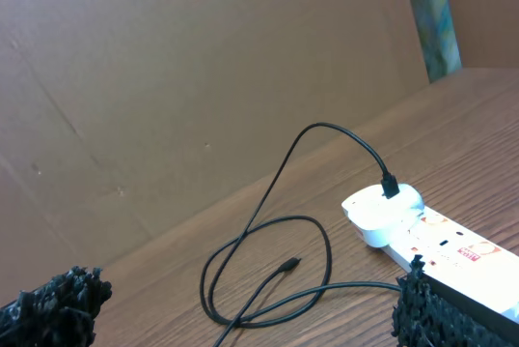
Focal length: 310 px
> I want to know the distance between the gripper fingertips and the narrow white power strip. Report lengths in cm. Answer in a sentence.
It's 25.1 cm.
